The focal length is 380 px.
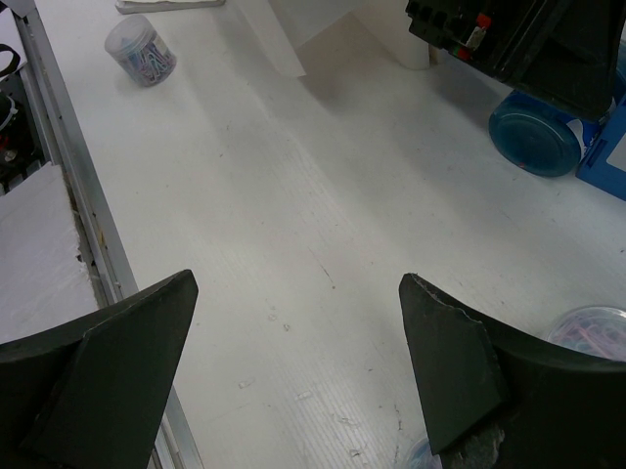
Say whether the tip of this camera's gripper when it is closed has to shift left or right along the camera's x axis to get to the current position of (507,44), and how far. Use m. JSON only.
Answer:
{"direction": "right", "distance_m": 0.091}

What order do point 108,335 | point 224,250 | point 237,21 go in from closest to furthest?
point 108,335 → point 224,250 → point 237,21

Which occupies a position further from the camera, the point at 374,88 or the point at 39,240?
the point at 39,240

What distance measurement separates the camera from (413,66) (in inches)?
13.72

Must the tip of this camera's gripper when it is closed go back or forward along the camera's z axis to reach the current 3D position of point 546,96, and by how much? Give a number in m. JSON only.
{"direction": "forward", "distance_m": 0.034}

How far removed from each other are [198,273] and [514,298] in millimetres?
255

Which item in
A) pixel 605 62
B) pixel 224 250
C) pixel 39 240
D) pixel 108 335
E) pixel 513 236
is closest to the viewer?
pixel 108 335

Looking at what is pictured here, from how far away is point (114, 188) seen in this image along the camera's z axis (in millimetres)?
421

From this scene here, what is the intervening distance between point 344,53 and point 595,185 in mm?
254

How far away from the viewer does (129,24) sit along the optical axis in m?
0.440

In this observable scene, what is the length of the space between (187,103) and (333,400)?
0.352 meters

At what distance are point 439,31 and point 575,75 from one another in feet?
0.227

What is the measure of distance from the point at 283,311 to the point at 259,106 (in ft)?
0.714

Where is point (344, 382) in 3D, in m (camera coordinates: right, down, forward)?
(0.022, 0.101, 0.271)

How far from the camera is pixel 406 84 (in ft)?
1.139

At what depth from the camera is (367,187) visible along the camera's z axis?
322 mm

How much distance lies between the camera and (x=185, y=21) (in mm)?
492

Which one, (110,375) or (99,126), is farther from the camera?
(99,126)

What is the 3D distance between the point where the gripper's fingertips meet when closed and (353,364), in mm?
148

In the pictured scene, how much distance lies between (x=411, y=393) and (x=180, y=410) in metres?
0.181

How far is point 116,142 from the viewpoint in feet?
1.472

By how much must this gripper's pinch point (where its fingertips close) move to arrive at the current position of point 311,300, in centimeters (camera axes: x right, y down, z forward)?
(0.5, 3.1, 15.2)

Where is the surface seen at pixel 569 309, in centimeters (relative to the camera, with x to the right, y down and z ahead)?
(16.5, 4.4, 24.4)

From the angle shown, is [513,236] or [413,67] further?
[413,67]

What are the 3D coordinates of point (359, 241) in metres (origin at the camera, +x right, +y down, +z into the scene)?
(0.037, 0.001, 0.306)

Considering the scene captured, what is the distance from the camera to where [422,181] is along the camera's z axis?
0.308m

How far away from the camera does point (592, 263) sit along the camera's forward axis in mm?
249
